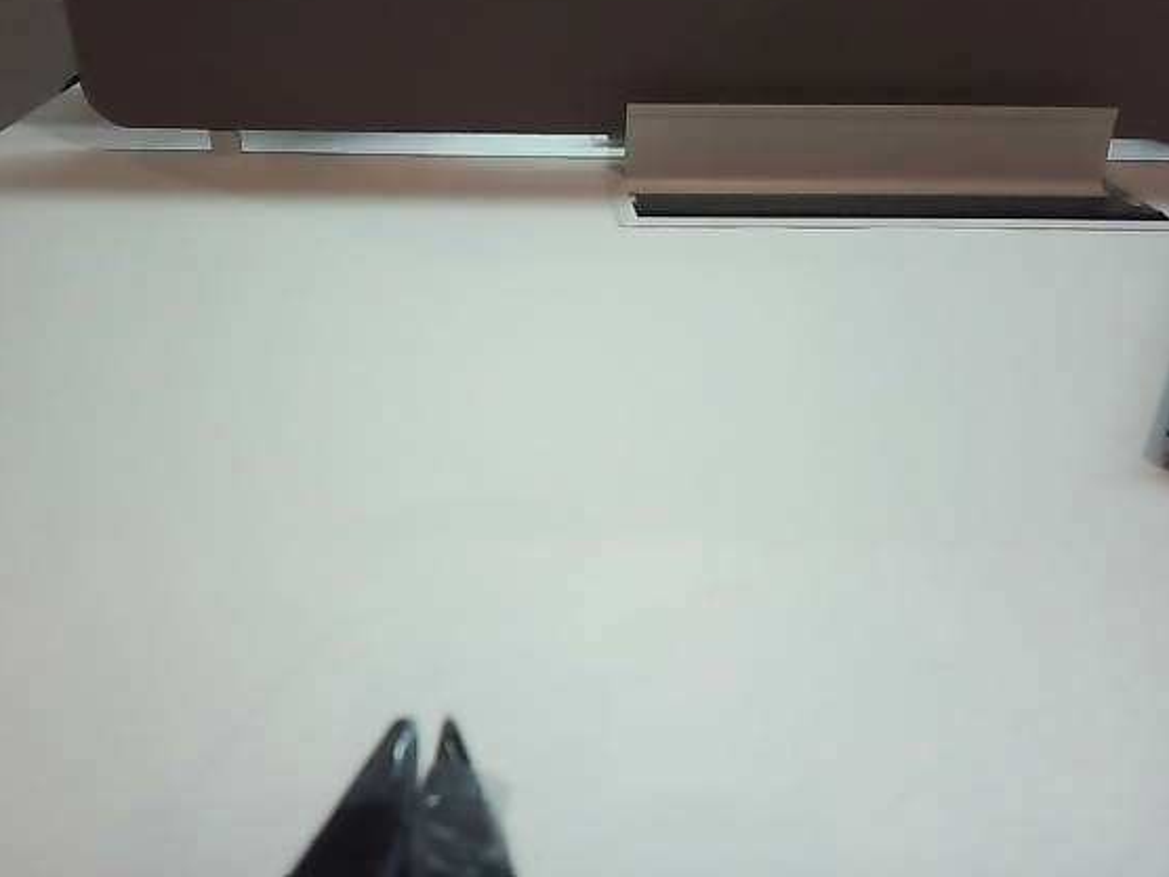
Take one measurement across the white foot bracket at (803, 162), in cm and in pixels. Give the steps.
True size ≈ 37.6 cm
Endpoints: (623, 161), (1106, 164)
Size in the image = √((1106 − 623)² + (164 − 161)²) = 483 px
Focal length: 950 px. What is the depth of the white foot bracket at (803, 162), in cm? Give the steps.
Depth = focal length × true size ÷ size in the image = 950 × 37.6 ÷ 483 = 74.0 cm
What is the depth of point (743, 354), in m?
0.494
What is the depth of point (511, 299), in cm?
54.9
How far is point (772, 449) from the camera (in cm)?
41.7
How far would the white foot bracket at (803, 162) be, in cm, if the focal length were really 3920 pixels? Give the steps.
Depth = focal length × true size ÷ size in the image = 3920 × 37.6 ÷ 483 = 305.2 cm
